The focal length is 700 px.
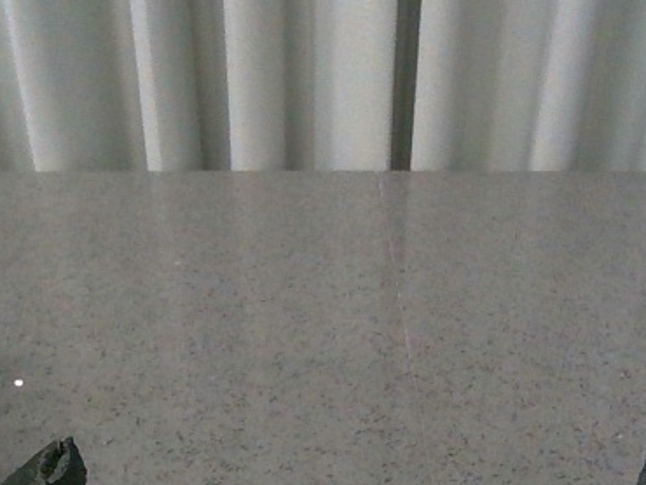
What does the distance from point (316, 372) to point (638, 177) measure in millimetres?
441

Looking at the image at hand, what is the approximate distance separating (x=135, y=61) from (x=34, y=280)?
29.5 centimetres

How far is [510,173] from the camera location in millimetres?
681

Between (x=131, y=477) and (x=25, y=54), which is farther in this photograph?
(x=25, y=54)

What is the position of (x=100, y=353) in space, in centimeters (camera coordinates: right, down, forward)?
(-13.1, 6.5, 39.7)

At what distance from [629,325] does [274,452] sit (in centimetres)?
24.5

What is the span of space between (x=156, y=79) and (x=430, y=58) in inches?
10.04

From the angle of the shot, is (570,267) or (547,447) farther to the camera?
(570,267)

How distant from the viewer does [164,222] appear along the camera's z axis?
1.875 ft

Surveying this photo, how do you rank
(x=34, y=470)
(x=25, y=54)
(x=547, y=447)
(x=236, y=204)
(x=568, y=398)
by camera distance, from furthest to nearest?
(x=25, y=54) → (x=236, y=204) → (x=568, y=398) → (x=547, y=447) → (x=34, y=470)

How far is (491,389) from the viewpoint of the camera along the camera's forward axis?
37.3 centimetres

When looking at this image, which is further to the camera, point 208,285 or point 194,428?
point 208,285

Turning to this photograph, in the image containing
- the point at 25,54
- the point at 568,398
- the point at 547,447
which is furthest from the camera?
the point at 25,54

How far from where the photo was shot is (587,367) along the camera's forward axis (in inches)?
15.55

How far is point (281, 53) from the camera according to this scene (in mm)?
669

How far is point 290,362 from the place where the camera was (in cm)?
39.2

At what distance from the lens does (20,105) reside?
2.284 ft

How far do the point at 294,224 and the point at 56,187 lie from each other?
9.29 inches

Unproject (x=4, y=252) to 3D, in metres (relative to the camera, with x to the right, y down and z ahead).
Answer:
(-0.242, 0.007, 0.517)

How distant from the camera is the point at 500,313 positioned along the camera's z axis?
17.60 inches

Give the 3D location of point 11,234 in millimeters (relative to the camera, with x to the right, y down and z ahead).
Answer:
(-250, -6, 546)

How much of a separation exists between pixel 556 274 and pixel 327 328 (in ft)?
0.582

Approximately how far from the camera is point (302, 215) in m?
0.586
